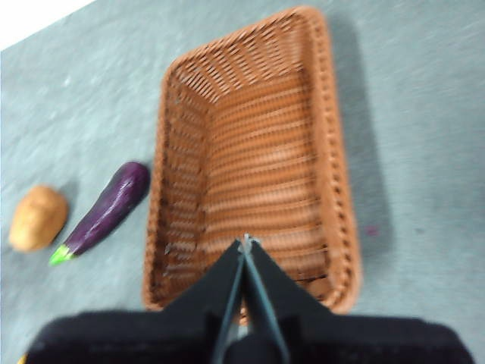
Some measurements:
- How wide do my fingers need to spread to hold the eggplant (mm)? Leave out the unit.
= 38
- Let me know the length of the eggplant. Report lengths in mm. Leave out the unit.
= 166
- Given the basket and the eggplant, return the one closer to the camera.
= basket
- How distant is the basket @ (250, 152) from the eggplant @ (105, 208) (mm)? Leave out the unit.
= 198
